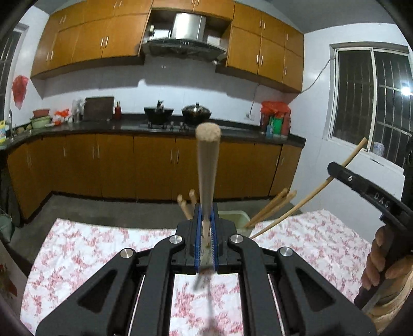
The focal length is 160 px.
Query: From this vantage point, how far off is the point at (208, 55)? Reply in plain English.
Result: About 1.44 metres from the camera.
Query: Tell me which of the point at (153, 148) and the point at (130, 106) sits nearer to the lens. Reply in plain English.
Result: The point at (153, 148), I think.
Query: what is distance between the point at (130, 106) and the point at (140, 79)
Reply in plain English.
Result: I'd say 0.36 metres.
